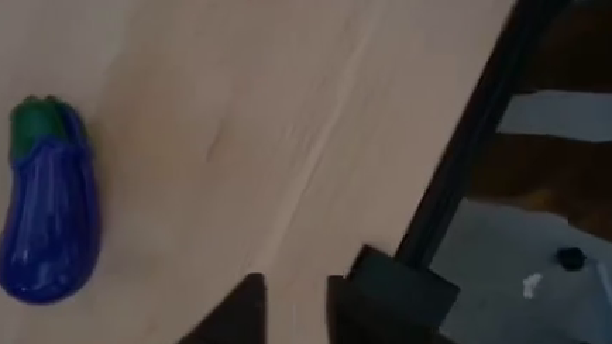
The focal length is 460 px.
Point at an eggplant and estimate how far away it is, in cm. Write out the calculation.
Location: (50, 240)
Edge pixels: (42, 303), (63, 101)
Size in pixels = sqrt((63 - 42)**2 + (303 - 101)**2) = 203 px
True size ~ 7.5 cm
Depth = focal length * true size / size in pixels = 460 * 7.5 / 203 = 17.0 cm
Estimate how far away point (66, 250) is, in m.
0.164
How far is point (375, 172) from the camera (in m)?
0.209
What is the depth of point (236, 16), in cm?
17.7
